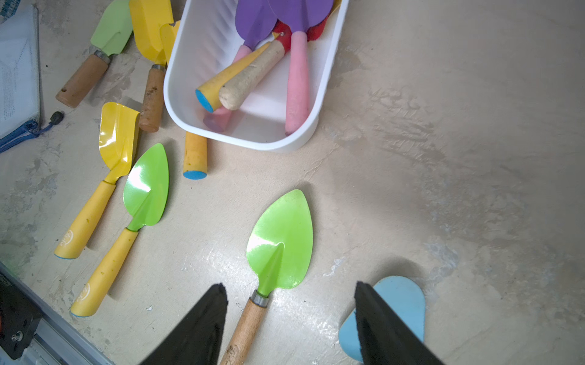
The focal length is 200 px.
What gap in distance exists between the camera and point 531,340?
0.585 feet

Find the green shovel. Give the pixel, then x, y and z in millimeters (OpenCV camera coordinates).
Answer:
(281, 240), at (-8, 62, 232)

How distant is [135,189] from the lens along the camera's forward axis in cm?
28.0

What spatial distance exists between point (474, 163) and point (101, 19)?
21.72 inches

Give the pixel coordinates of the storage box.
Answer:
(253,142)

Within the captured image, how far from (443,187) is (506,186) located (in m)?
0.05

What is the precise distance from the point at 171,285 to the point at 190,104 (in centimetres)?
21.1

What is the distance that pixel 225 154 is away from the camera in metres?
0.27

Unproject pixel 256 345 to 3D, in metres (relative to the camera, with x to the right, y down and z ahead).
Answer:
(-0.037, 0.173, 0.231)

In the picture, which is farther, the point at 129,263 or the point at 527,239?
the point at 129,263

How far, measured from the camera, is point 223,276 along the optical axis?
0.816 feet

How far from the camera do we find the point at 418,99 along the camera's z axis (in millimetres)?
222

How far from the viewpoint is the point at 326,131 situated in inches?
9.40

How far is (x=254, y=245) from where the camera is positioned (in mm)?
237

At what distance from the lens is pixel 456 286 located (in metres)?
0.20

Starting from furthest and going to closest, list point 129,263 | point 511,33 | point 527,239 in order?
point 129,263, point 511,33, point 527,239

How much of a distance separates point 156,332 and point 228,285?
0.378 ft

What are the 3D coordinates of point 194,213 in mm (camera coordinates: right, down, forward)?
(-121, 39, 266)

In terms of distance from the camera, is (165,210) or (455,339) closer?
(455,339)

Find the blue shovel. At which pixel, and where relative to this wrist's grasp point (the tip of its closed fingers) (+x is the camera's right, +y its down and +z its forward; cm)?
(398, 299), offset (10.1, 5.2, 9.5)
